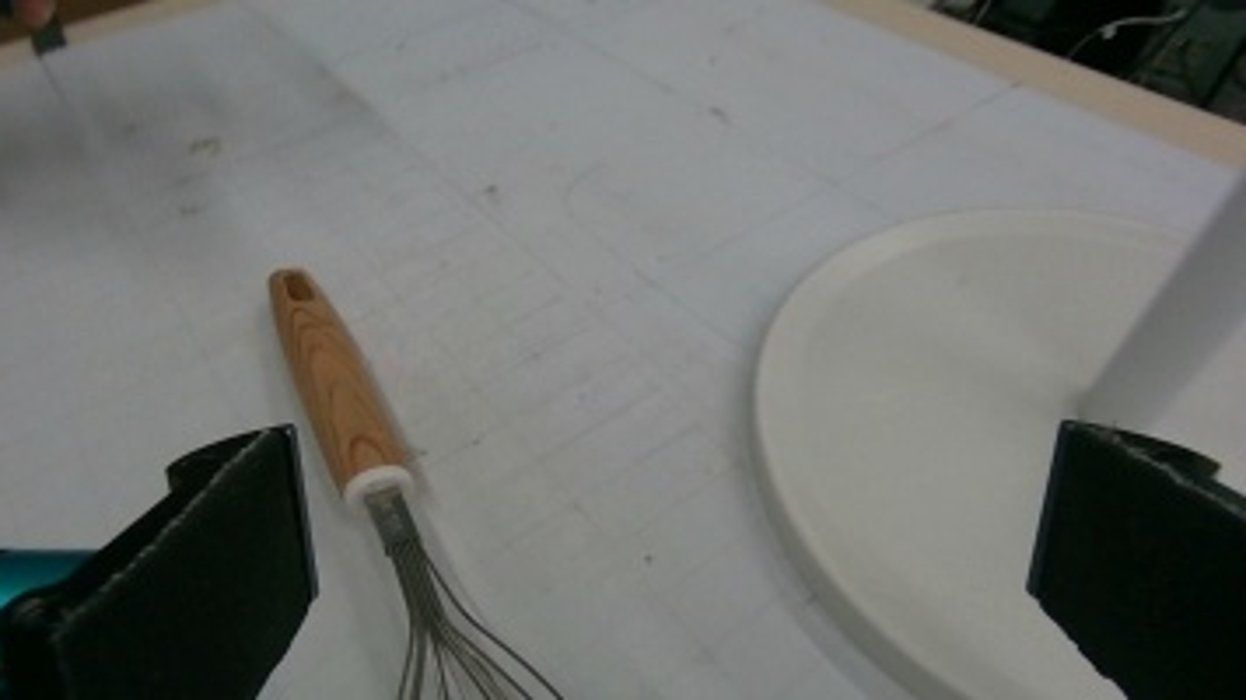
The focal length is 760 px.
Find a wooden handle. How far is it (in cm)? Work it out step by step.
Position in the image: (358, 439)
Opposite edges: (298, 387), (363, 359)
Size in pixels = sqrt((363 - 298)^2 + (387 - 359)^2) = 71 px
Actual size: about 2.2 cm
Depth = focal length * actual size / size in pixels = 760 * 2.2 / 71 = 23.5 cm
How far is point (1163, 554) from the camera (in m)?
0.075
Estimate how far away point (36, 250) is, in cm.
32.8
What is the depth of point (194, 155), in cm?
37.1
